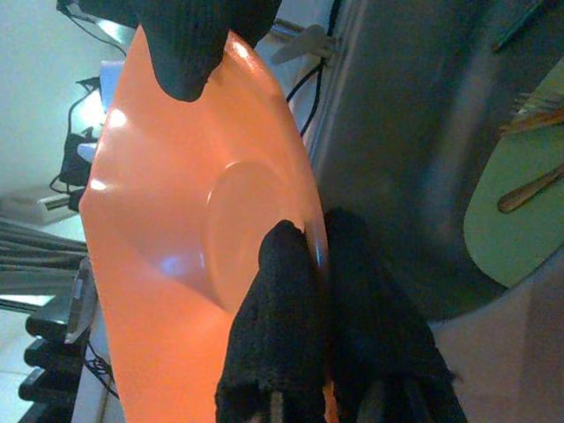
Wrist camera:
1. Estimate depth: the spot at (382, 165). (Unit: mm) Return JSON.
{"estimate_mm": 441}
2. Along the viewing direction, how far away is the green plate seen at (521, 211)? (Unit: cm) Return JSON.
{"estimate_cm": 34.1}
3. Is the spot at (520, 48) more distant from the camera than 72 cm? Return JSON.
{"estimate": false}
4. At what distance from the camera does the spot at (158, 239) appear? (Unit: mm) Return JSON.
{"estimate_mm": 234}
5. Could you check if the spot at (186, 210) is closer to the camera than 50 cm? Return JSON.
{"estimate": true}
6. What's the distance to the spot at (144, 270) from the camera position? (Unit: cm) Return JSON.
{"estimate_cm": 23.6}
